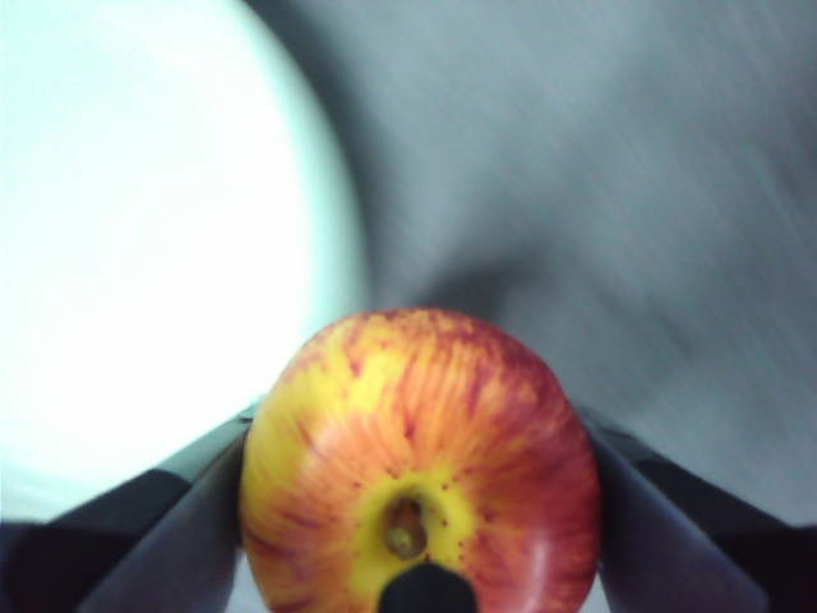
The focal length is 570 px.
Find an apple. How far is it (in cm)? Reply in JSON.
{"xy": [415, 439], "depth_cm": 9.0}
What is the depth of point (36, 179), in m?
0.189
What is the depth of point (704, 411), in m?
0.172
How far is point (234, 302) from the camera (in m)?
0.182
